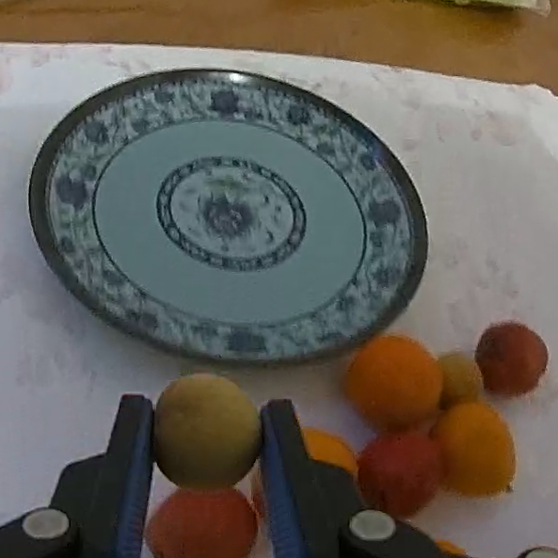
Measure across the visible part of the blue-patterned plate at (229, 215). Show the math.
True span ≈ 17.4 cm
Opposite edges: (29, 185), (426, 248)
Span in the image = sqrt((426 - 29)^2 + (248 - 185)^2) = 402 px
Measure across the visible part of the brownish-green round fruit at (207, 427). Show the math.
True span ≈ 2.4 cm
Opposite edges: (207, 374), (207, 488)
Span in the image = 488 - 374 = 114 px
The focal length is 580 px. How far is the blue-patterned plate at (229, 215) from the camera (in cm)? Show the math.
Distance from the camera = focal length * true span / span in the image = 580 * 17.4 / 402 = 25.1 cm
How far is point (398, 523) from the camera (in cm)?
7.9
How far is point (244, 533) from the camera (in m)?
0.16
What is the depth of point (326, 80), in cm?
34.9
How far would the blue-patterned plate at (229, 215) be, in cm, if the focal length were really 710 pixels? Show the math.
Distance from the camera = focal length * true span / span in the image = 710 * 17.4 / 402 = 30.7 cm
